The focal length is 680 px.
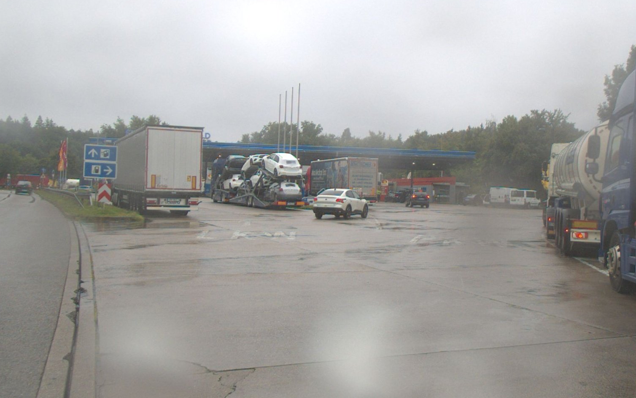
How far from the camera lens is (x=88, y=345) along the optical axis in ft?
21.4

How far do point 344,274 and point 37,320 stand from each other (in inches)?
221

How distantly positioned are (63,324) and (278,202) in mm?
37571

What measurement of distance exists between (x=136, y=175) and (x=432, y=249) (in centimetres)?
2027

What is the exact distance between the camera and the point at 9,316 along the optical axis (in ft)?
25.4

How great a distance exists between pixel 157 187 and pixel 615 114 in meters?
23.1

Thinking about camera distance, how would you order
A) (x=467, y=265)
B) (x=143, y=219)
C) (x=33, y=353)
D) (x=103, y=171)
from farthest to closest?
(x=103, y=171) > (x=143, y=219) > (x=467, y=265) > (x=33, y=353)

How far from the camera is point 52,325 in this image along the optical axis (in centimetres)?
747

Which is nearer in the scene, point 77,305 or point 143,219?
point 77,305

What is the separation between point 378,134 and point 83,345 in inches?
1949

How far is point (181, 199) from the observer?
31.7m

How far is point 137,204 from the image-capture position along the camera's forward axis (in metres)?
30.4

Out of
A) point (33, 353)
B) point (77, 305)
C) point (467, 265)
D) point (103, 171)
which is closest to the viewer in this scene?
point (33, 353)

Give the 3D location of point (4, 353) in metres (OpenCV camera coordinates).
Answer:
(-2.77, 1.29, 6.17)

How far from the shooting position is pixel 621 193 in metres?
10.6

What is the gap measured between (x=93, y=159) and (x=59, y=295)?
25205 mm

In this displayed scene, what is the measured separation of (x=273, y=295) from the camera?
9.51m

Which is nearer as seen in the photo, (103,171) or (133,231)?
(133,231)

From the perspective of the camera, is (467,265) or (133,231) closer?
(467,265)

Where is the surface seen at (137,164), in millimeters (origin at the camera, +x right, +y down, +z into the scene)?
(-8808, -1601, 33781)

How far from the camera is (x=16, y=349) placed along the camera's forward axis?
622cm

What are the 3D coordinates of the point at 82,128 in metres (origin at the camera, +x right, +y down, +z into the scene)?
(-11.24, -3.23, 33.07)

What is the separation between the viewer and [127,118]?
110ft
